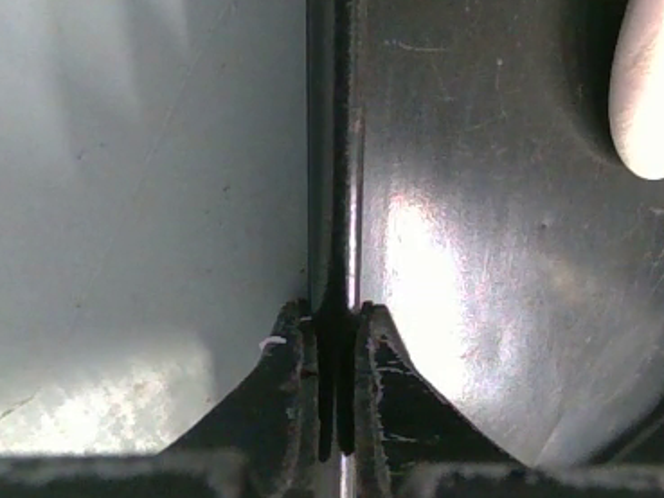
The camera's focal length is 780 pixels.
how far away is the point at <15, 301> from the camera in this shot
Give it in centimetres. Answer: I'd say 11.2 centimetres.
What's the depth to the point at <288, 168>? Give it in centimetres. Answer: Approximately 13.6 centimetres.
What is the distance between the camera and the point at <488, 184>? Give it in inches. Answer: Around 7.0 inches.
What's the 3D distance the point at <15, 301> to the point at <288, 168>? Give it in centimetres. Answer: I'd say 5.0 centimetres.
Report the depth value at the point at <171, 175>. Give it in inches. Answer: I'd estimate 4.8 inches.
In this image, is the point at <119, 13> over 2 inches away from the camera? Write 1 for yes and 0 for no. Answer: 1
